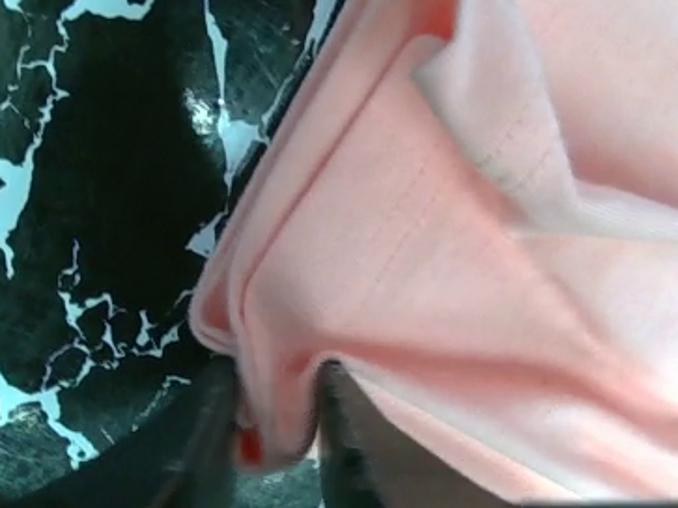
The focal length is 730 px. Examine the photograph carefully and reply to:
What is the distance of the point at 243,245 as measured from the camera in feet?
0.454

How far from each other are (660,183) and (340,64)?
8.3 centimetres

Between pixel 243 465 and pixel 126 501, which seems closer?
pixel 126 501

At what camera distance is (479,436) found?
165 mm

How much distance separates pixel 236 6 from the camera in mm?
126

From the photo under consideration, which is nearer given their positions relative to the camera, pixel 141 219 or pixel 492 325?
pixel 141 219

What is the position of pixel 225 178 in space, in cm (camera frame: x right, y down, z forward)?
(-2.1, -1.4, 13.6)

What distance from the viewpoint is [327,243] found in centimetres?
14.5

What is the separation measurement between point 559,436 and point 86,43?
0.427 ft

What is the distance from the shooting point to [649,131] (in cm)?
16.4

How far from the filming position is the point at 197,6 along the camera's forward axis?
4.87 inches

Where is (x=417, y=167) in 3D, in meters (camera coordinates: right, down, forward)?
(0.015, -0.017, 0.144)

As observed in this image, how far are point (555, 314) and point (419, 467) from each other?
0.264 feet

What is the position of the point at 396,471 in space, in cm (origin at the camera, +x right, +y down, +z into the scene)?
(0.7, 2.7, 9.0)

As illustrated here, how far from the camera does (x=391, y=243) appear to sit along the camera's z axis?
14.8 centimetres

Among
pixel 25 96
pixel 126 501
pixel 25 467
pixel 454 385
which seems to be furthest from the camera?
pixel 454 385

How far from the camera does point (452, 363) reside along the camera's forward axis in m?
0.161

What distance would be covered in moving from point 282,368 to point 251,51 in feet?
0.205

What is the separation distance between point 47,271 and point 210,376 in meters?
0.035

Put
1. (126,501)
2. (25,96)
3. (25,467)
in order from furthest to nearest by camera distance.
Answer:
(25,467) > (25,96) > (126,501)

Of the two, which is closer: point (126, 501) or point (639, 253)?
point (126, 501)

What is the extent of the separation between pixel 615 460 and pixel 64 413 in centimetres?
12.7

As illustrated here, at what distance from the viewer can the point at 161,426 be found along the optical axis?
103 mm
